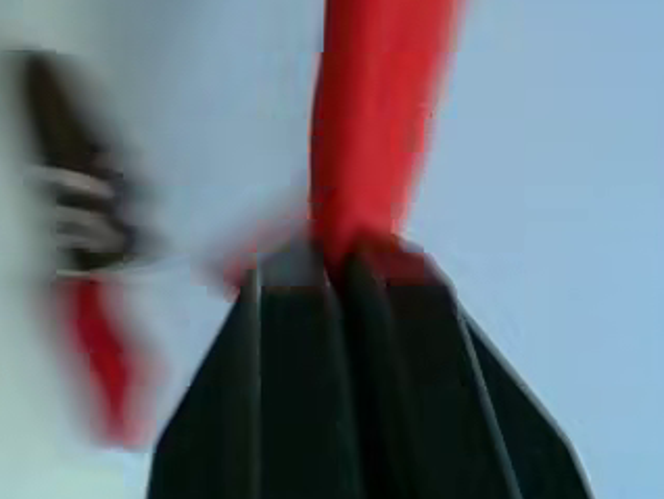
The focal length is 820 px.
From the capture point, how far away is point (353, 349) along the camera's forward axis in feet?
0.245

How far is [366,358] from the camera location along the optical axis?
7.2 centimetres

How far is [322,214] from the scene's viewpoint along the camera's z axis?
8.9cm

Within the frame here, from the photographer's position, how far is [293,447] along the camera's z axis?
0.207 ft

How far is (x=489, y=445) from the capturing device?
0.213 ft
